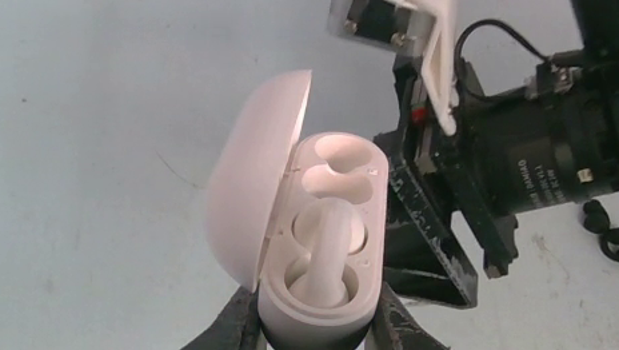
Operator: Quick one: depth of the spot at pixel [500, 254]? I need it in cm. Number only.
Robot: 26.7
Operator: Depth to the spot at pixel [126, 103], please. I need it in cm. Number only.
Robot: 40.2
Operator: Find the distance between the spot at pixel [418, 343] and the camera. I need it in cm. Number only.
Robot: 10.0
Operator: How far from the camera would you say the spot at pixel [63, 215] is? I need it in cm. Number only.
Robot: 35.5
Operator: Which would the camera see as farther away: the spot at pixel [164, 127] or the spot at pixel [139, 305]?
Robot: spot at pixel [164, 127]
